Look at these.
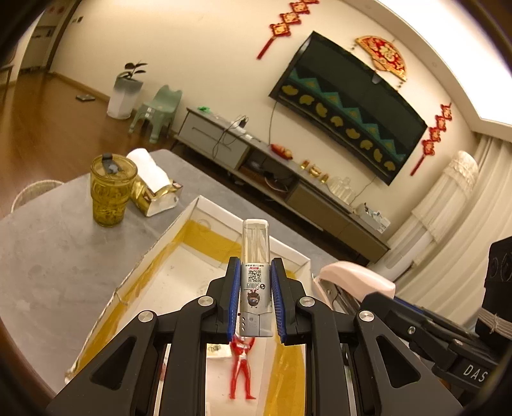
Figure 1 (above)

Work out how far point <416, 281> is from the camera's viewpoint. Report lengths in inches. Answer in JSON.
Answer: {"estimate_in": 57.4}
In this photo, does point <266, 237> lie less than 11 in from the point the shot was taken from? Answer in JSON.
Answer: {"estimate": true}
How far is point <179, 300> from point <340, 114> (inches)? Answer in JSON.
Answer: {"estimate_in": 69.4}
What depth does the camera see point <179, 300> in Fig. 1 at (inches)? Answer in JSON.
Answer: {"estimate_in": 10.5}
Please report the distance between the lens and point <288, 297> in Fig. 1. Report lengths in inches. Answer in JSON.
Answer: {"estimate_in": 3.2}
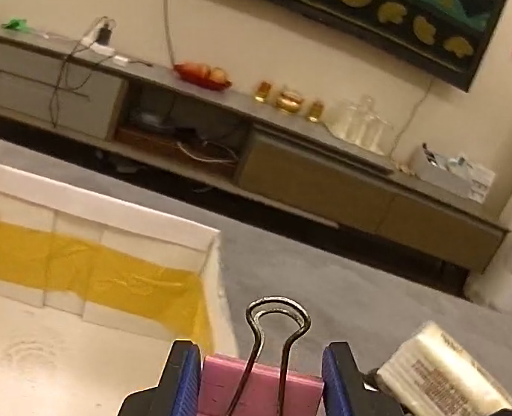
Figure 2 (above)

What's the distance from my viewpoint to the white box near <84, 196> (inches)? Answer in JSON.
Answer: {"estimate_in": 13.0}
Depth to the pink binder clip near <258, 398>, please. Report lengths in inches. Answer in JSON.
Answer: {"estimate_in": 4.4}
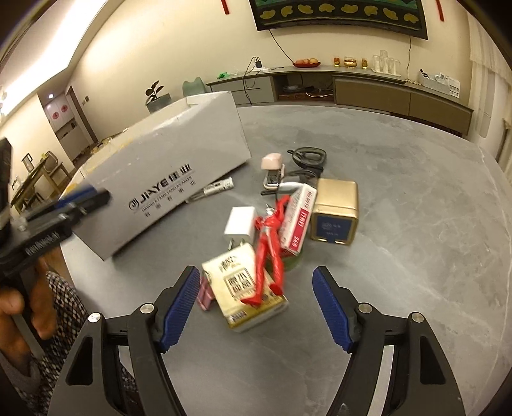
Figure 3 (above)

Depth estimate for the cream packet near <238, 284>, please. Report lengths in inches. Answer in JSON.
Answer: {"estimate_in": 6.5}
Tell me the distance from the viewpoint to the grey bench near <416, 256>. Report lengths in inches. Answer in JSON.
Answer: {"estimate_in": 6.3}
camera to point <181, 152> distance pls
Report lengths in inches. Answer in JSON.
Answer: {"estimate_in": 9.7}
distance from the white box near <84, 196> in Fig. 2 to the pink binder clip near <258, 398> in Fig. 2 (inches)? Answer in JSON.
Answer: {"estimate_in": 10.3}
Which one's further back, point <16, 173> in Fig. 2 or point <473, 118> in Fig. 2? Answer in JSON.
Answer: {"estimate": "point <473, 118> in Fig. 2"}
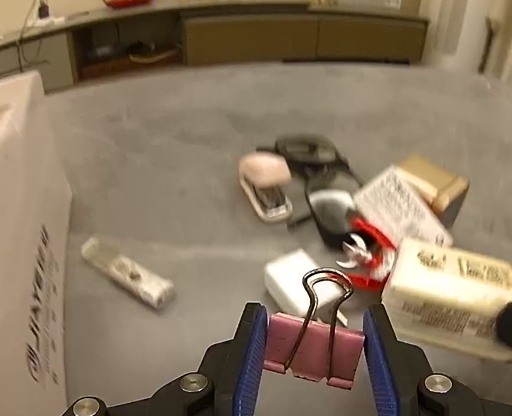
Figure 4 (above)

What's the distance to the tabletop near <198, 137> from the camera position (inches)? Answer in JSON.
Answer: {"estimate_in": 15.3}
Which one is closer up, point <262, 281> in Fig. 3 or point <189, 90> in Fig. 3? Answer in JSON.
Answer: {"estimate": "point <262, 281> in Fig. 3"}
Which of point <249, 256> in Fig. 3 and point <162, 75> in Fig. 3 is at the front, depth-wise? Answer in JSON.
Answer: {"estimate": "point <249, 256> in Fig. 3"}
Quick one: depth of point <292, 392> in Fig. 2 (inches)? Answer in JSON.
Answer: {"estimate_in": 4.4}
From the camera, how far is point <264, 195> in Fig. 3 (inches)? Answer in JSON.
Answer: {"estimate_in": 10.8}
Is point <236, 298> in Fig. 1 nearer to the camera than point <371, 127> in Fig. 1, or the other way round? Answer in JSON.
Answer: {"estimate": "point <236, 298> in Fig. 1"}
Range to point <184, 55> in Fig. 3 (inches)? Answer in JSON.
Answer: {"estimate_in": 61.4}
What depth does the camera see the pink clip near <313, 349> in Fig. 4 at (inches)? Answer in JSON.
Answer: {"estimate_in": 4.4}
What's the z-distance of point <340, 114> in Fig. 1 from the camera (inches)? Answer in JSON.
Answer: {"estimate_in": 56.9}
